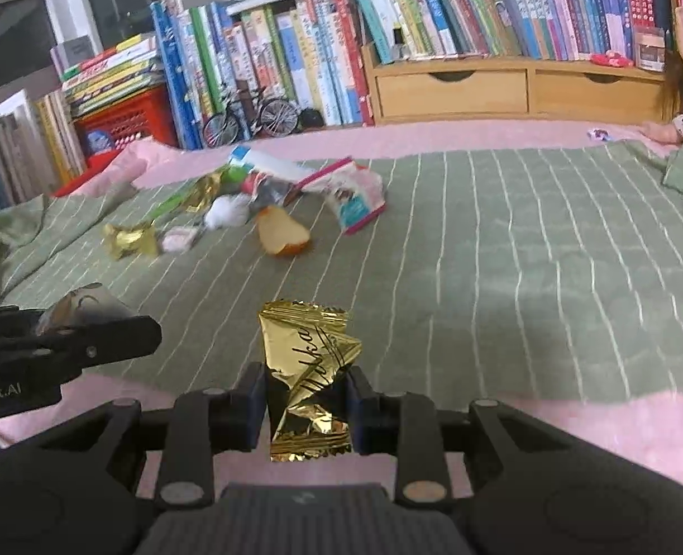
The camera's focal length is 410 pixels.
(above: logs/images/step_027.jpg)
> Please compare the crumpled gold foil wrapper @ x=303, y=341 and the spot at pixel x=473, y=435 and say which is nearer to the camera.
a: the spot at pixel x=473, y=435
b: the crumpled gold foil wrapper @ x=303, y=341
a
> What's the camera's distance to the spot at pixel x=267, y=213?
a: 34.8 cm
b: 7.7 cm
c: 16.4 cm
a
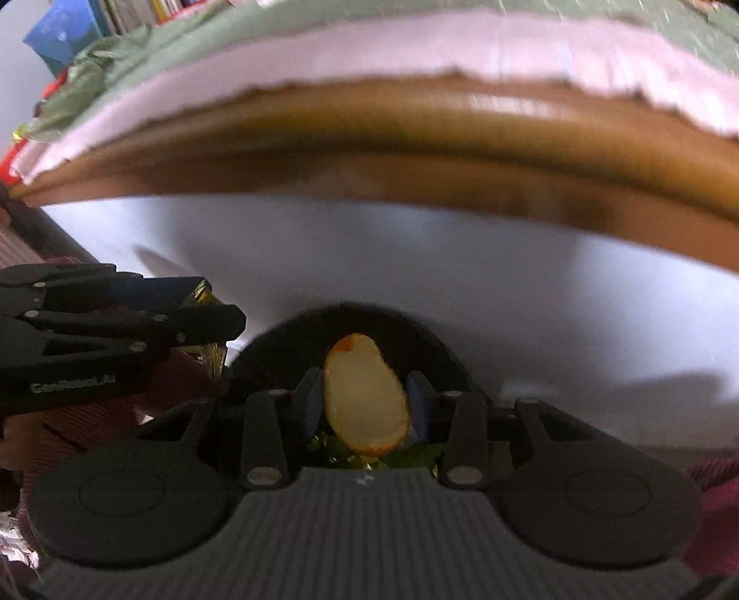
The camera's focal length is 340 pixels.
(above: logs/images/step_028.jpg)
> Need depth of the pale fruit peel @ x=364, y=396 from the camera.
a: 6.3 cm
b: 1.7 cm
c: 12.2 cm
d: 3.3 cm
c
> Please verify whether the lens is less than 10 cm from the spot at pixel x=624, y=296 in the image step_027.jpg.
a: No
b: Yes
a
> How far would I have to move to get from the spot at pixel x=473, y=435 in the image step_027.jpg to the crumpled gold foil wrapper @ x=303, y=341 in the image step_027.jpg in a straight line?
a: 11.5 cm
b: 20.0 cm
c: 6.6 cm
c
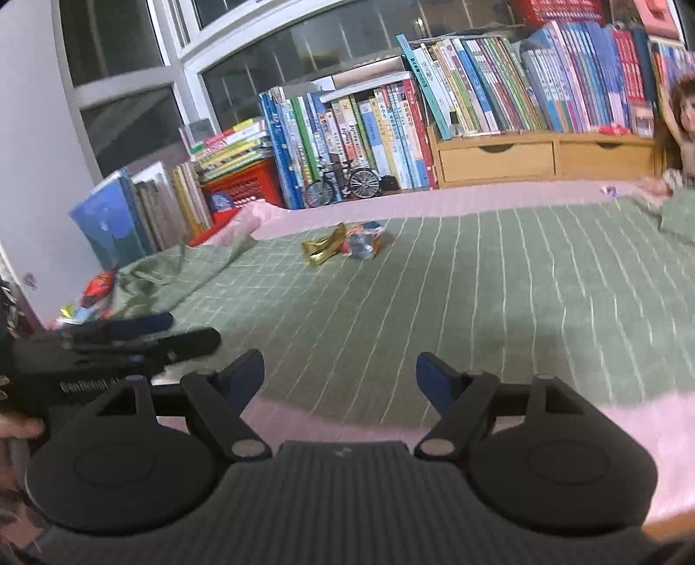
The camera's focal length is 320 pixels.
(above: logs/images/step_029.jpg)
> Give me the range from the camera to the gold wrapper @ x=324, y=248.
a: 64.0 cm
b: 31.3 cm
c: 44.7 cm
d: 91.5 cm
c
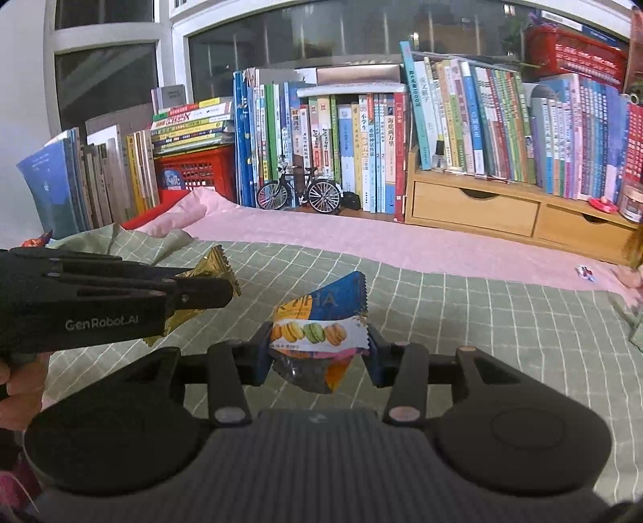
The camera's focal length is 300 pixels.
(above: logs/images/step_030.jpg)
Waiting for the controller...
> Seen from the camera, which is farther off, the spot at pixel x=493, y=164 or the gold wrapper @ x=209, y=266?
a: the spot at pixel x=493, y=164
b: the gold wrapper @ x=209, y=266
a
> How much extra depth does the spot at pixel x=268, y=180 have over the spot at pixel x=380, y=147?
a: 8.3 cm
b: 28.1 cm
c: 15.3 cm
a
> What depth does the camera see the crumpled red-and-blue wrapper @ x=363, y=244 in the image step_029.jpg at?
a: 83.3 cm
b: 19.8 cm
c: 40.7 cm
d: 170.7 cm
c
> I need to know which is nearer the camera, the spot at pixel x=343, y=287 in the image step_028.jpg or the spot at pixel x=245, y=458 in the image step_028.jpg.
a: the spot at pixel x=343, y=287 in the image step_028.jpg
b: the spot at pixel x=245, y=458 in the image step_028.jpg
b
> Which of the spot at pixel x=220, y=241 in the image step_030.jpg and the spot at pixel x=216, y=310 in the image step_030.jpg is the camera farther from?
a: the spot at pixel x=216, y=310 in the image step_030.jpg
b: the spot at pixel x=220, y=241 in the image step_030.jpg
b
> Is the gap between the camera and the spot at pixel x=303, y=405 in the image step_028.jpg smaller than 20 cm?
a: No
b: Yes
b
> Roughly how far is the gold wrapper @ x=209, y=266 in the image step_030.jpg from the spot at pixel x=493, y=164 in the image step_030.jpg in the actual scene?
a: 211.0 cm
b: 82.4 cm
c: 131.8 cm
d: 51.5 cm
d
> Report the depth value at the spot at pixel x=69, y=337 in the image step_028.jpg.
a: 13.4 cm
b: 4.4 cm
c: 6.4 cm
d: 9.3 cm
d
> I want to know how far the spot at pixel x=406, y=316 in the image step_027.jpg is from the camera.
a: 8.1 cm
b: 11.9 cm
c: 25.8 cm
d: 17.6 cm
c
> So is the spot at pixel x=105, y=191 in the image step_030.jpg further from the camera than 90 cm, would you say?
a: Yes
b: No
b
